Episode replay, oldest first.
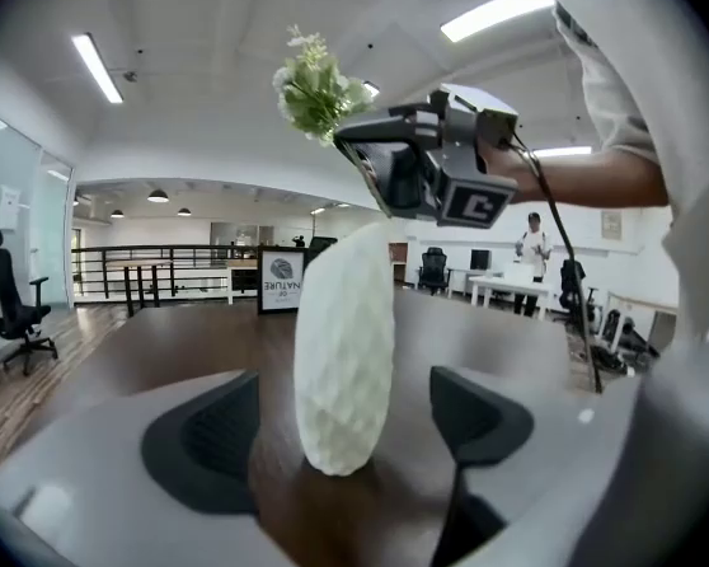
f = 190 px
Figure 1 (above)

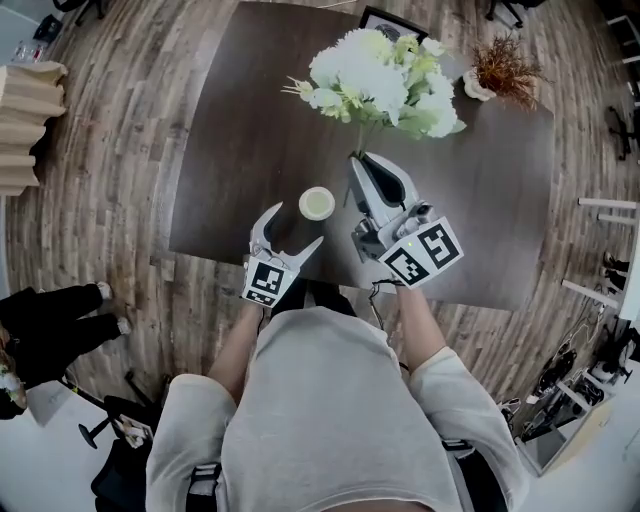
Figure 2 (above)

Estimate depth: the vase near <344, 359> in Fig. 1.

121 mm

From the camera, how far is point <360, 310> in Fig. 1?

121 mm

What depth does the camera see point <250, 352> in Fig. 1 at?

314 mm

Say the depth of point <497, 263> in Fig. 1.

3994 mm

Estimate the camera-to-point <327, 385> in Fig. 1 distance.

123 mm

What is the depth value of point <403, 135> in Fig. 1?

153 mm

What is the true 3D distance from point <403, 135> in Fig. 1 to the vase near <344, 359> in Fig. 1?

201 mm

